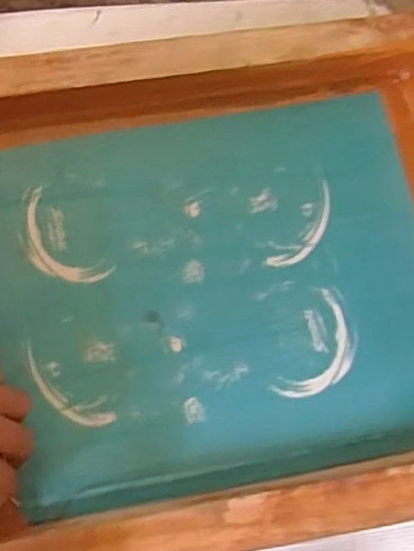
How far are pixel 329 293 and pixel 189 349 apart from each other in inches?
4.68

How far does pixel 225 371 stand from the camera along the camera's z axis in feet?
1.710

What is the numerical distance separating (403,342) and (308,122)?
0.615ft

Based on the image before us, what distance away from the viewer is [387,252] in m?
0.551

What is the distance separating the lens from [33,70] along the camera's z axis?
47.8cm

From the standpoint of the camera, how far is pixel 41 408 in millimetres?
491

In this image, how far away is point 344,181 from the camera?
1.821 feet

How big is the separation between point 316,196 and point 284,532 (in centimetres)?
24.8

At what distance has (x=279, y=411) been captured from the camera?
525 millimetres

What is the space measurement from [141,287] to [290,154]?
0.164m

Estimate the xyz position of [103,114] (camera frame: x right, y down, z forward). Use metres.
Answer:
(-0.084, -0.131, 0.525)

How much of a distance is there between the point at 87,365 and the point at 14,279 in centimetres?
8.6

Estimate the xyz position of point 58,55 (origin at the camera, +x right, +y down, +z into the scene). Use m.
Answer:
(-0.114, -0.170, 0.488)

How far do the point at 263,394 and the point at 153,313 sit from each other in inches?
3.98

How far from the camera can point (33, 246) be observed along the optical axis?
0.504 metres

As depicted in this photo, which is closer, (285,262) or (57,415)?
(57,415)

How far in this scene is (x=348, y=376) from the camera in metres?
0.541

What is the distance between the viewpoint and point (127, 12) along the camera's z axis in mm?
545

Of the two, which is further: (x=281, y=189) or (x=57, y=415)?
(x=281, y=189)

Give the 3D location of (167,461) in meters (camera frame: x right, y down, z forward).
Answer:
(-0.031, 0.133, 0.503)
